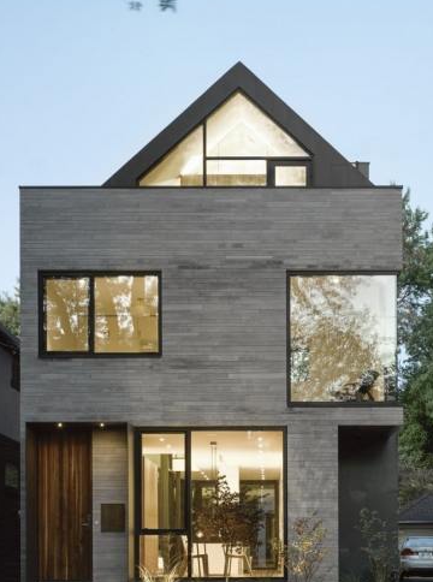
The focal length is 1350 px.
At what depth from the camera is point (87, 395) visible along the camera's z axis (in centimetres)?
2166

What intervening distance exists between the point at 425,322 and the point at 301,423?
2520 centimetres

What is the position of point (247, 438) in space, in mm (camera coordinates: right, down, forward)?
(494, 2375, 21744)

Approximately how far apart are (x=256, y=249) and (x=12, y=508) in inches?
429

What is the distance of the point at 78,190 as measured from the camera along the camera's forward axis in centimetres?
2217

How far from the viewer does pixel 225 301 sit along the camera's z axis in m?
21.9

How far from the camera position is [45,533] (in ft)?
71.3

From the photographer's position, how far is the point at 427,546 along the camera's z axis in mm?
36740

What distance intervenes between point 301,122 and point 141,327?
4367mm

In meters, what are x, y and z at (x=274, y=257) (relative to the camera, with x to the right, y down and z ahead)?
(0.95, -0.54, 22.03)

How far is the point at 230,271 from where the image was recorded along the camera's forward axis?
22046 mm

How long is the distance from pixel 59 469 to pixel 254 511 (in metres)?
3.27

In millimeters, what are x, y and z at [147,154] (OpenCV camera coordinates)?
(-1157, -2282, 22578)

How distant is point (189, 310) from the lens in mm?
21933

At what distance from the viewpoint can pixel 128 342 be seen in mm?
21920

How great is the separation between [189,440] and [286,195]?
4308 mm

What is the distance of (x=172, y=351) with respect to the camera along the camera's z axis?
2183cm

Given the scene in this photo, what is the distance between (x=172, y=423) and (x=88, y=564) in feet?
8.64
